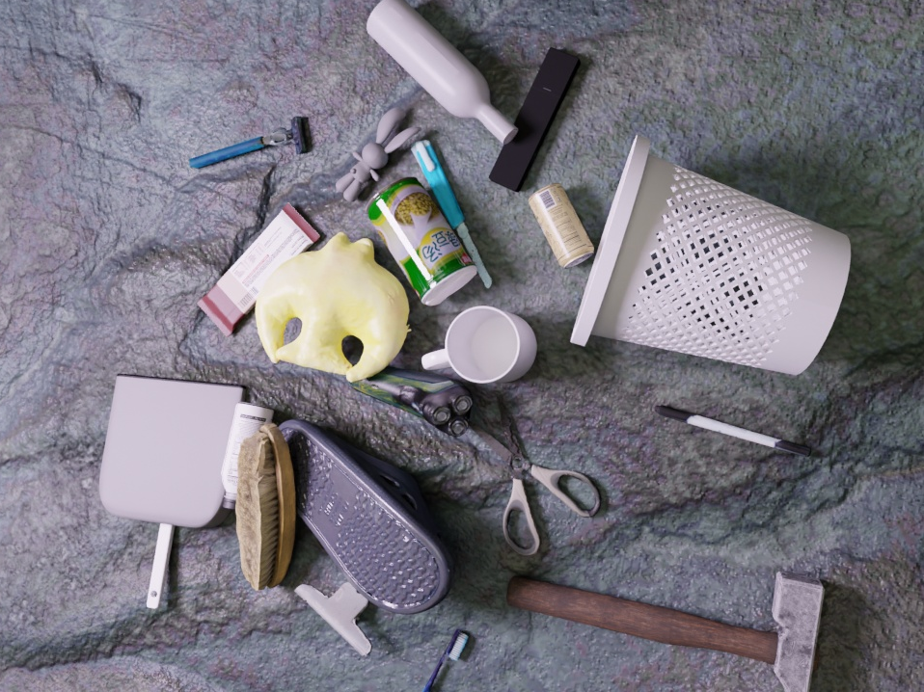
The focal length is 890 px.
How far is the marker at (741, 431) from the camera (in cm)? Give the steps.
Edge pixels: (654, 408), (811, 453)
Physical size across the view ~ 16.0 cm
Size in the image = sqrt((811 - 654)**2 + (453 - 408)**2) = 163 px
Distance = focal length * physical size / size in the image = 890 * 16.0 / 163 = 87.4 cm
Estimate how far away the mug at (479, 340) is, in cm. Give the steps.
Edge pixels: (422, 356), (536, 355)
Physical size across the view ~ 11.4 cm
Size in the image = sqrt((536 - 422)**2 + (356 - 355)**2) = 114 px
Distance = focal length * physical size / size in the image = 890 * 11.4 / 114 = 89.0 cm
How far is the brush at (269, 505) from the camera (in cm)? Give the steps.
Edge pixels: (266, 424), (265, 588)
Physical size across the view ~ 17.4 cm
Size in the image = sqrt((266 - 265)**2 + (588 - 424)**2) = 164 px
Distance = focal length * physical size / size in the image = 890 * 17.4 / 164 = 94.4 cm
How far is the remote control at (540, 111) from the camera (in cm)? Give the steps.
Edge pixels: (566, 50), (501, 186)
Physical size across the view ~ 15.6 cm
Size in the image = sqrt((566 - 501)**2 + (186 - 50)**2) = 151 px
Distance = focal length * physical size / size in the image = 890 * 15.6 / 151 = 91.9 cm
